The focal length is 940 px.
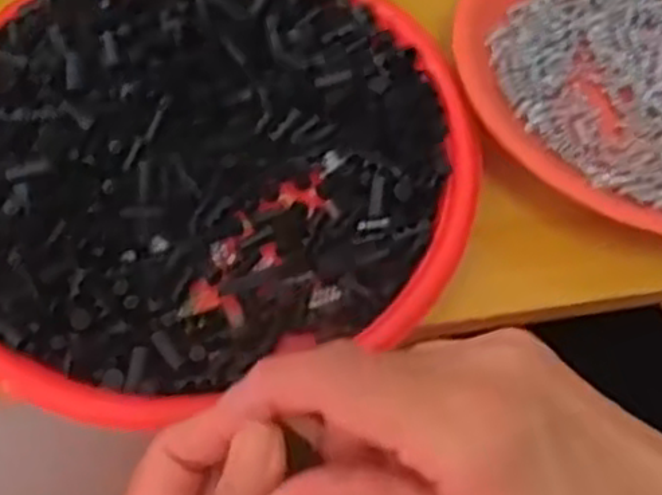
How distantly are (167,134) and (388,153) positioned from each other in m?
0.096

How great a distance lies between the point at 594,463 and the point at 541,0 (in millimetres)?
269

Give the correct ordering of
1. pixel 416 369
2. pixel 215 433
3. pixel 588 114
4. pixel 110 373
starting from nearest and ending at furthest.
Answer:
pixel 416 369 < pixel 215 433 < pixel 110 373 < pixel 588 114

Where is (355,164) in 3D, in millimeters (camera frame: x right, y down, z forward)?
(11, -36, 407)

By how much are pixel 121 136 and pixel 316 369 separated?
180 millimetres

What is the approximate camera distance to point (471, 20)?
434mm

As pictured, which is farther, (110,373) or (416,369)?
(110,373)

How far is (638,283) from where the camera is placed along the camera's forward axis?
44.0 cm

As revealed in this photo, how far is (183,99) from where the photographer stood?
1.351ft

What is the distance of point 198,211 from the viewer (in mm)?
402

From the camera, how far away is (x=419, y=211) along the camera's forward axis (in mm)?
398

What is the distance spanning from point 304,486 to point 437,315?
0.596 feet

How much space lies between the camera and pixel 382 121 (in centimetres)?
41.4

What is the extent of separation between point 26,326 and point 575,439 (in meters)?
0.216

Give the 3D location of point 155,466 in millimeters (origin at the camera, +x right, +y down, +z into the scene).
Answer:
(-57, 71, 312)

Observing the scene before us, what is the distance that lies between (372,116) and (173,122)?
87 millimetres

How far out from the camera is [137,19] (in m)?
0.421

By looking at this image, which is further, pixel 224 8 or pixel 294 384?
pixel 224 8

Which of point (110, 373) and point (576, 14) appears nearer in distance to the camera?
point (110, 373)

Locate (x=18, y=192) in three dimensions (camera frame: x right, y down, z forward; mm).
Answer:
(-126, -22, 383)

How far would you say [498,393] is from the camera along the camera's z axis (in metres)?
0.248

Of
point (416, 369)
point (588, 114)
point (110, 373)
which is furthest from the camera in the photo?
point (588, 114)

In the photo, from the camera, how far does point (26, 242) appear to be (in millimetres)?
378
